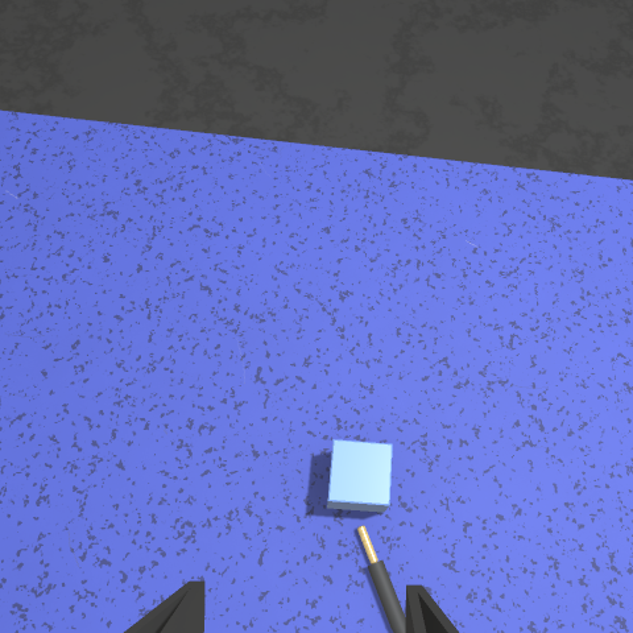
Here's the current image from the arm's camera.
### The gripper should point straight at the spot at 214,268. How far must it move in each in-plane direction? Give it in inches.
Left by 2.9 inches, up by 3.3 inches.

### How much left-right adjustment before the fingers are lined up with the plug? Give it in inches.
Right by 0.8 inches.

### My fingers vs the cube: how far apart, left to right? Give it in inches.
Right by 0.4 inches.

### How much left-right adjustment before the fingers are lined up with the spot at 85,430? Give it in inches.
Left by 5.1 inches.

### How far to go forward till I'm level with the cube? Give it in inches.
Approx. 6.7 inches.

